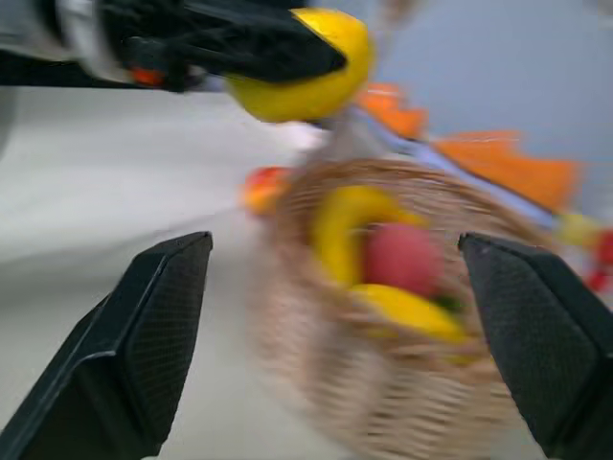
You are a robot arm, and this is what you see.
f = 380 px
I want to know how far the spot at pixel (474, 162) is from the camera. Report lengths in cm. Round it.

The depth is 43 centimetres.

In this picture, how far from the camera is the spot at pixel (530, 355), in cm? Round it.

Its depth is about 7 centimetres.

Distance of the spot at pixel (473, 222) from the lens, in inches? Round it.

About 12 inches.

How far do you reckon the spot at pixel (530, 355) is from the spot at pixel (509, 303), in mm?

Close to 11 millimetres.

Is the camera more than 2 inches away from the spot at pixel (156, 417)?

yes

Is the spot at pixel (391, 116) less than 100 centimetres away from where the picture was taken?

yes

